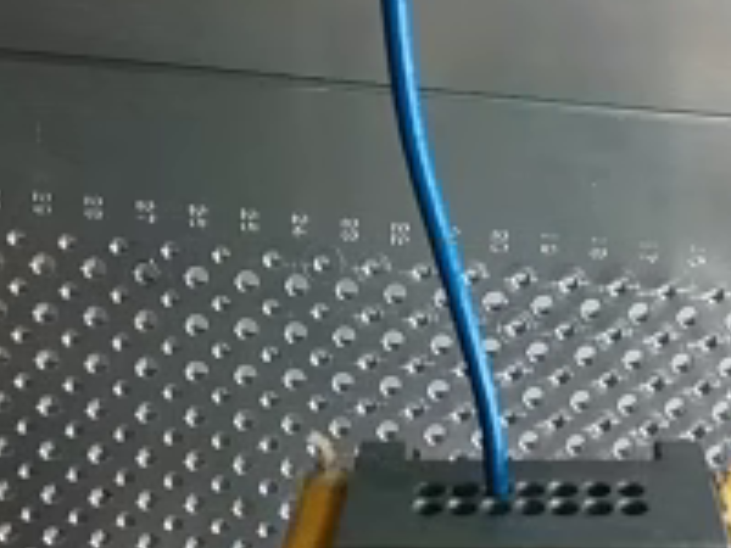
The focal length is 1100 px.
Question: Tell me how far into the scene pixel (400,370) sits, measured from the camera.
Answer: approx. 455 millimetres

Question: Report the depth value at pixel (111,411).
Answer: approx. 474 millimetres

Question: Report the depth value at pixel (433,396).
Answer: approx. 457 millimetres

